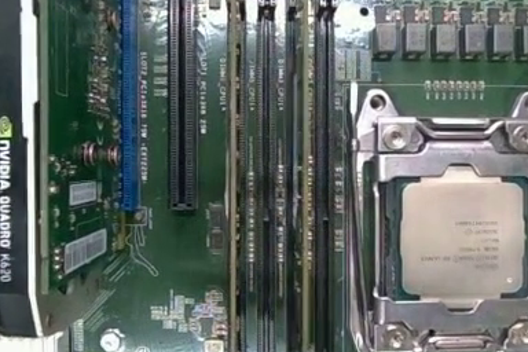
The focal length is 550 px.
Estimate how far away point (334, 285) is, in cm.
19.1
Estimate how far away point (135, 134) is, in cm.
18.8
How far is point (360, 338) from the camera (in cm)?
19.2
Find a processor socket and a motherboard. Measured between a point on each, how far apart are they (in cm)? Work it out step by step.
Processor socket: pixel (459, 235), depth ≈ 18.8 cm
Motherboard: pixel (164, 292), depth ≈ 19.0 cm
Gap across the image ≈ 10.4 cm
Depth gap = 19.0 - 18.8 = 0.2 cm
Distance = sqrt(gap across the image^2 + depth gap^2) = sqrt(10.4^2 + 0.2^2) = 10.4 cm
